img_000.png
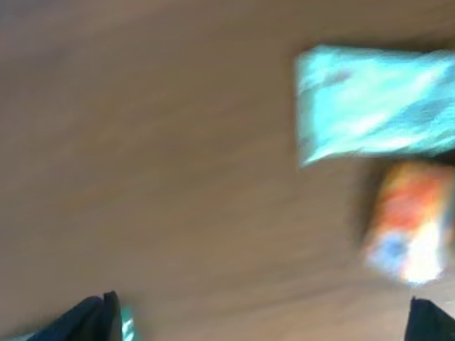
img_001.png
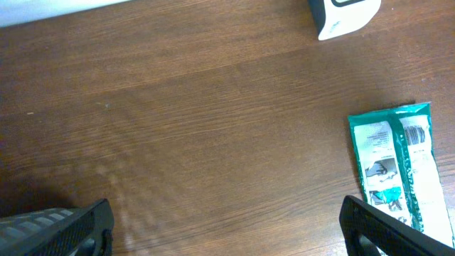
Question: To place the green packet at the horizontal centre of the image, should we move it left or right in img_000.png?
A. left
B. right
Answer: A

